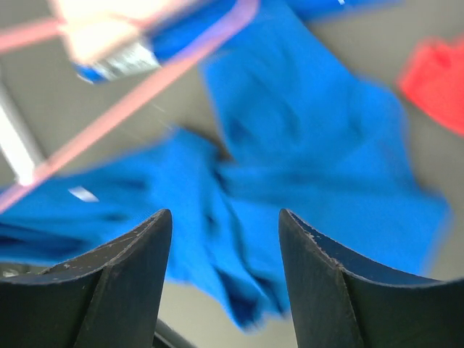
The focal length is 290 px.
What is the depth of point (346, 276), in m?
0.07
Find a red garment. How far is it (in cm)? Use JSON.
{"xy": [431, 83], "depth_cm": 20.9}
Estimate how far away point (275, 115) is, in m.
0.25
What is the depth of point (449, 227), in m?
0.22
